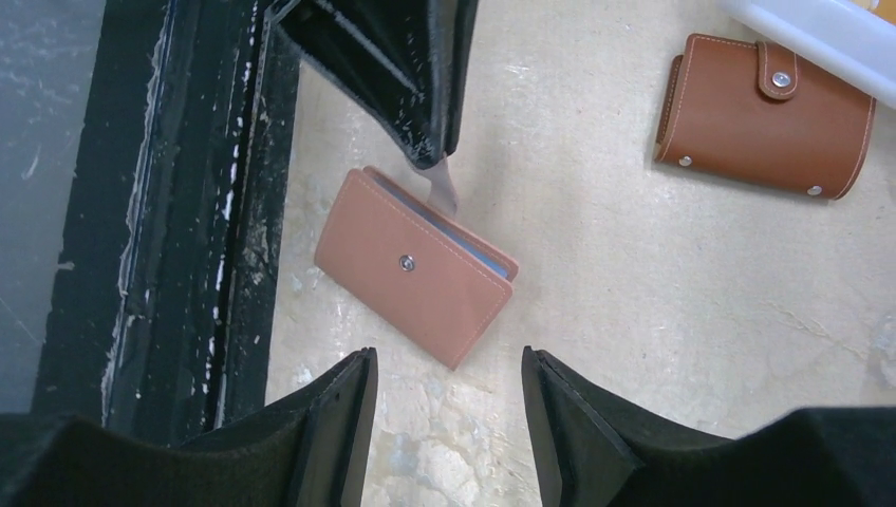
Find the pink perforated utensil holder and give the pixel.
Not found
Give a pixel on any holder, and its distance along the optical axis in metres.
(x=407, y=285), 0.247 m
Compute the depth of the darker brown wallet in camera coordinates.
0.256 m
